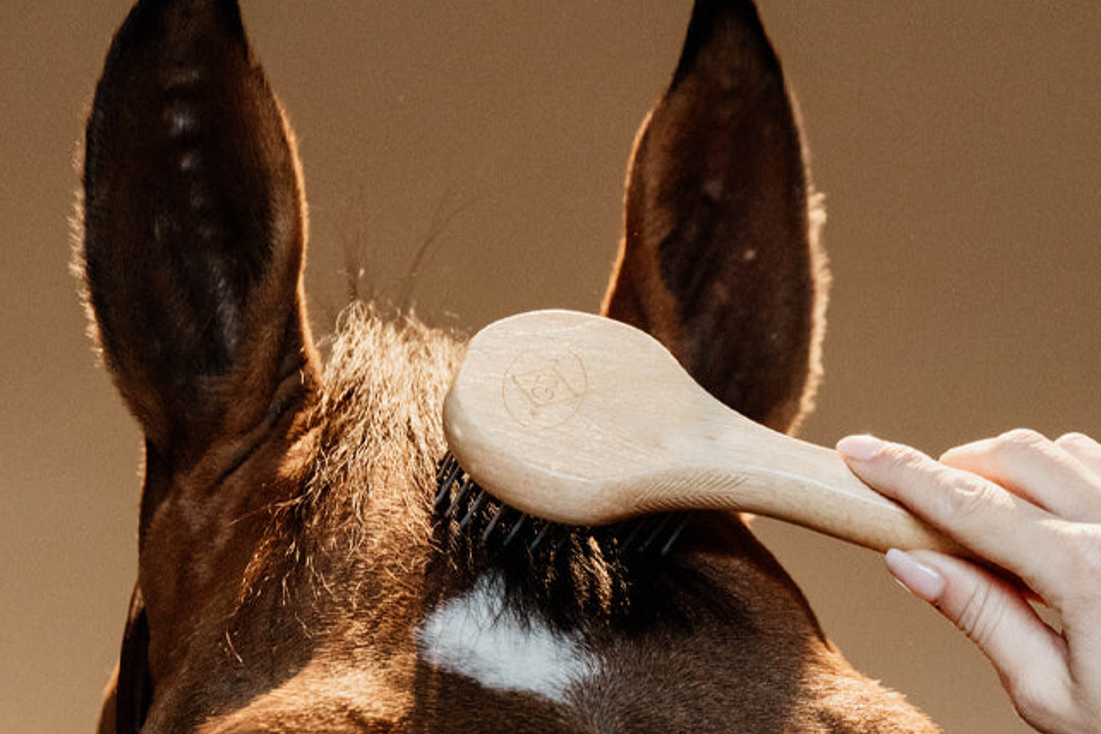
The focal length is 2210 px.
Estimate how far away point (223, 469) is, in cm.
82.9
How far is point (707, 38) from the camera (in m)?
0.885
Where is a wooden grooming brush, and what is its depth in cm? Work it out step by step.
Position in the image: (633, 443)
Opposite edges: (448, 397), (952, 546)
Span in pixels = √((952 − 448)² + (546 − 397)²) = 526 px
Physical span ≈ 17.0 cm
Distance from the camera = focal length × physical span / span in pixels = 2210 × 17.0 / 526 = 71.4 cm
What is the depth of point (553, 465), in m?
0.705
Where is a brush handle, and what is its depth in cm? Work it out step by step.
Position in the image: (786, 487)
Opposite edges: (673, 453), (957, 546)
Span in pixels = √((957 − 673)² + (546 − 453)²) = 299 px
Physical span ≈ 9.7 cm
Distance from the camera = focal length × physical span / span in pixels = 2210 × 9.7 / 299 = 71.7 cm
